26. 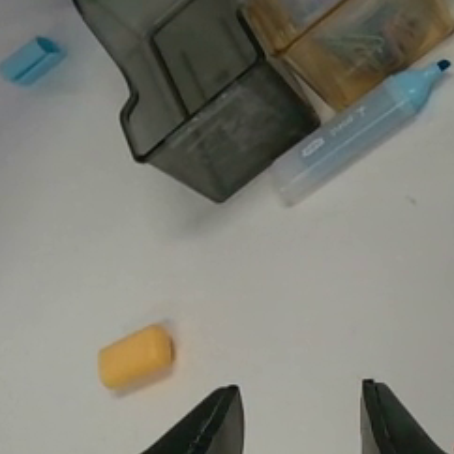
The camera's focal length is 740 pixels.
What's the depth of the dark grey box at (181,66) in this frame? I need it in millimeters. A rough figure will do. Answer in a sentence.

The camera's distance to the dark grey box at (181,66) comes out to 448 mm.

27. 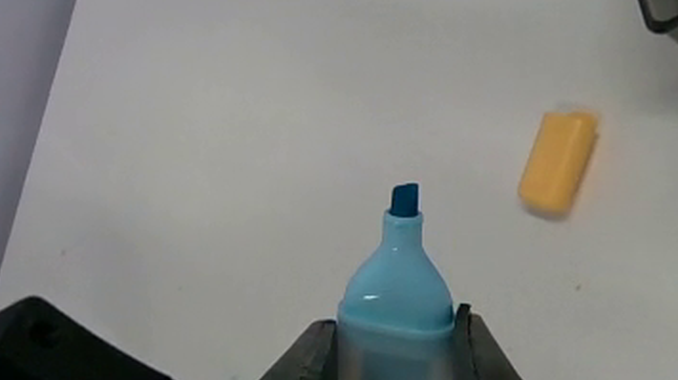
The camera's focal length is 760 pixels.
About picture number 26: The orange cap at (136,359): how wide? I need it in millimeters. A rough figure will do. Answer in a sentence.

A gripper closing on the orange cap at (136,359) needs an opening of about 24 mm.

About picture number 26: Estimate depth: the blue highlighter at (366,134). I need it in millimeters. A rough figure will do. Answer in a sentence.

The blue highlighter at (366,134) has a depth from the camera of 360 mm.

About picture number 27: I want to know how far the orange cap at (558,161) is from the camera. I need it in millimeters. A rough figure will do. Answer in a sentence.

The orange cap at (558,161) is at a depth of 311 mm.

